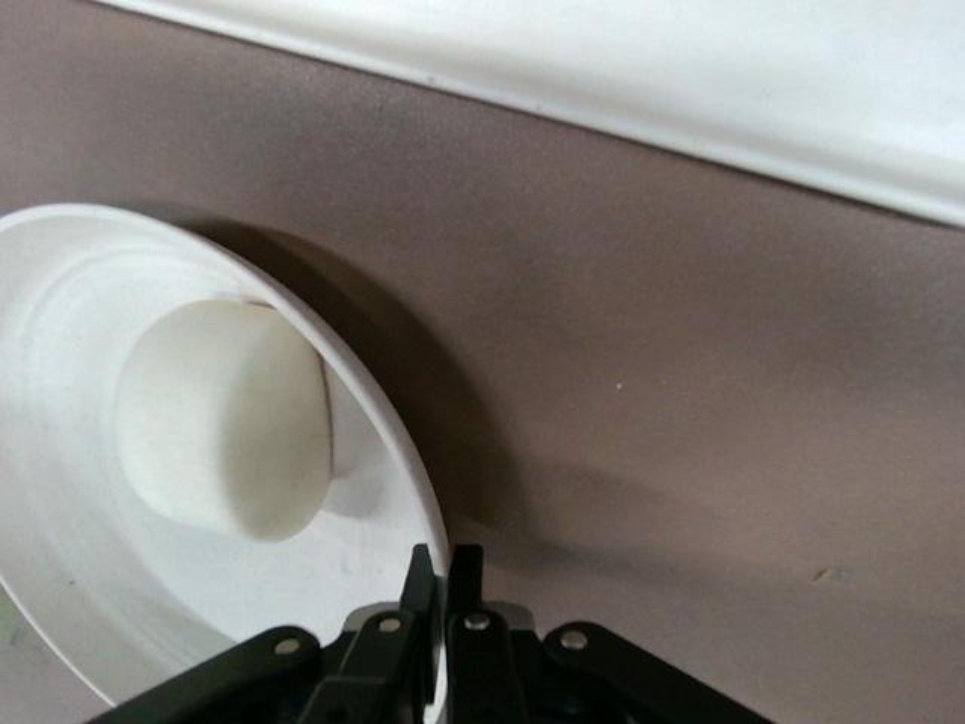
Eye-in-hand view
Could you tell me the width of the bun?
0.053 metres

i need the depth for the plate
0.182 metres

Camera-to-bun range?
0.139 metres

